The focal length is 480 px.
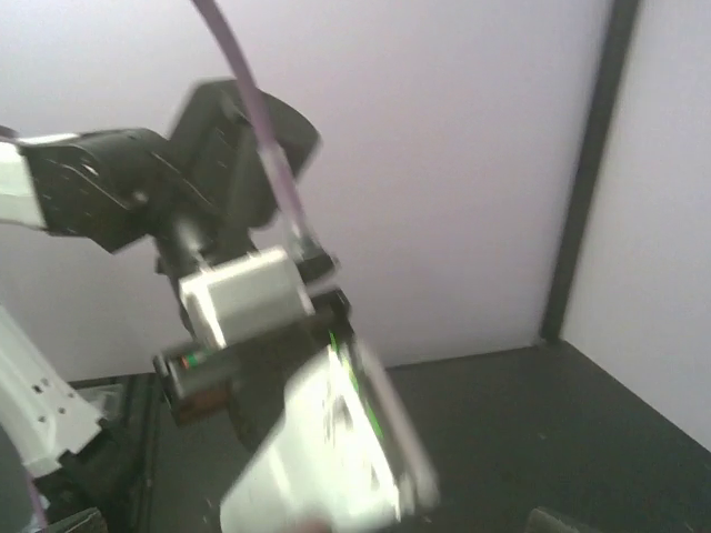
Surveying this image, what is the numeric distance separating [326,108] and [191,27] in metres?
0.205

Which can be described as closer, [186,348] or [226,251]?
[186,348]

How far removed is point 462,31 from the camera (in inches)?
27.52

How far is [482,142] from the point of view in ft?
2.551

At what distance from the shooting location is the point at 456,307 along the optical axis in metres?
0.891

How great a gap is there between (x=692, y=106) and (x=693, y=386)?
1.258 feet

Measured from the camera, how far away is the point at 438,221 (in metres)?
0.810

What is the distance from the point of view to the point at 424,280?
2.789 ft

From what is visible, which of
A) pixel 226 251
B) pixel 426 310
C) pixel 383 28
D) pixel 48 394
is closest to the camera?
pixel 226 251

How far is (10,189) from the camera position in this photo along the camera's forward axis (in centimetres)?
28.8

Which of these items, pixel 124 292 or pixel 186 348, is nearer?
pixel 186 348

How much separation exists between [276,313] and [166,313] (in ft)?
2.048

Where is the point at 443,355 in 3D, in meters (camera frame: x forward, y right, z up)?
(0.931, 0.165, -0.169)

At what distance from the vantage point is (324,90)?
675 mm

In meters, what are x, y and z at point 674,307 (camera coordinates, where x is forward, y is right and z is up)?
(0.730, 0.454, -0.058)

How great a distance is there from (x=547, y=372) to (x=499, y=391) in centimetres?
10.8

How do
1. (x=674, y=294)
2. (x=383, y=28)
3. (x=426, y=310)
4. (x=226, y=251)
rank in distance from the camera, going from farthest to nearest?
(x=426, y=310) → (x=674, y=294) → (x=383, y=28) → (x=226, y=251)

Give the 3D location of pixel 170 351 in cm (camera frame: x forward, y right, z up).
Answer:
(22.1, -8.8, -4.0)

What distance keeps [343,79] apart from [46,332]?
22.92 inches

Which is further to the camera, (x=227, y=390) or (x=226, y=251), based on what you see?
(x=226, y=251)

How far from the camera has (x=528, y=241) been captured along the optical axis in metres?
0.879

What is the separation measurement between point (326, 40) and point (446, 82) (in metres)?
0.190

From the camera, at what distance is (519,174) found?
2.690 ft
